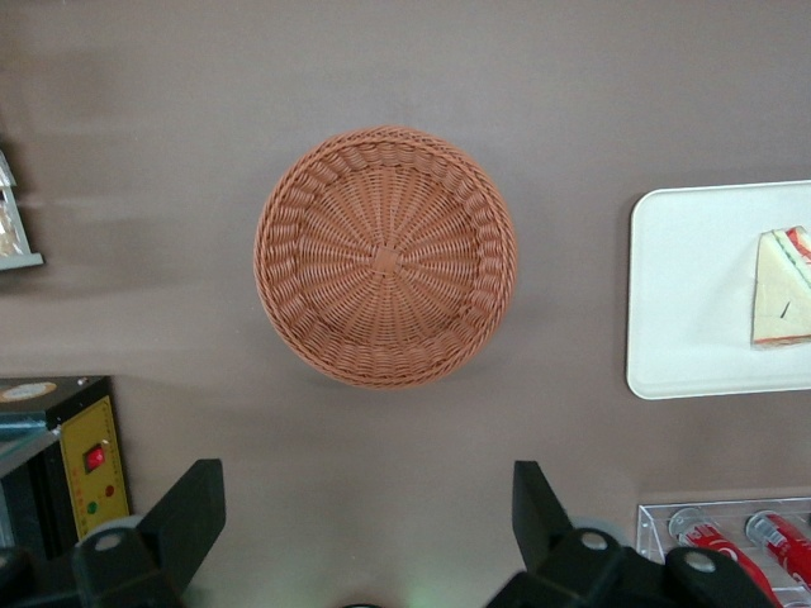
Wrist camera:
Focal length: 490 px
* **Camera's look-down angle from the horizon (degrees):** 79°
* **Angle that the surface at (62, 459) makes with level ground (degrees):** 88°
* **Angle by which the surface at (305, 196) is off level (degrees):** 54°
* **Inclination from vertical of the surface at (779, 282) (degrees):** 9°
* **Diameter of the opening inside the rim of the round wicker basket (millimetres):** 273 millimetres
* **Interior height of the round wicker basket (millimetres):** 46 millimetres
